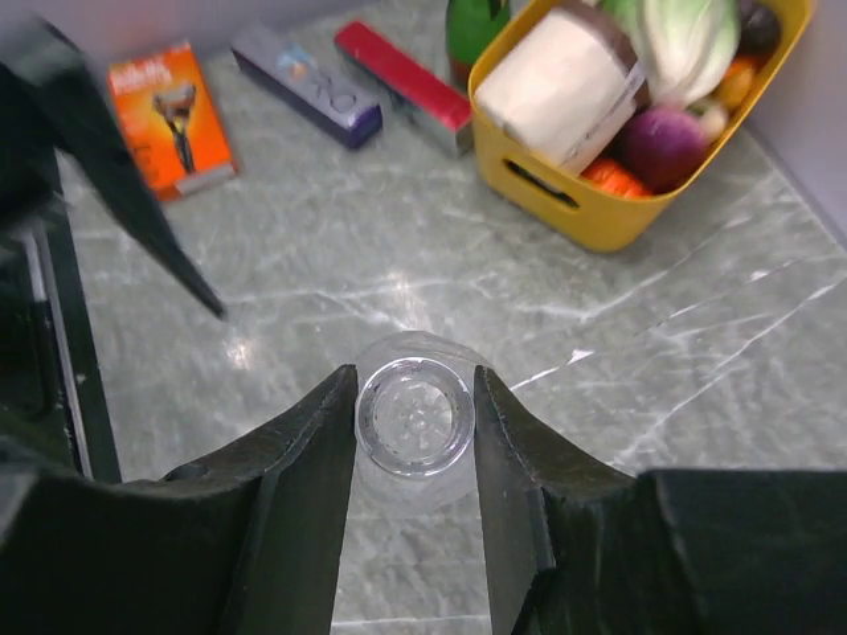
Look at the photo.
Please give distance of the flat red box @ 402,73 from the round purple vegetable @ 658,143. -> 26.7cm
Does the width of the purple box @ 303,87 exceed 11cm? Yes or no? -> no
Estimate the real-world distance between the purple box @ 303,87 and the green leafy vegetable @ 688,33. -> 36.9cm
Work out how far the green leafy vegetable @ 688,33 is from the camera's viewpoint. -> 41.3cm
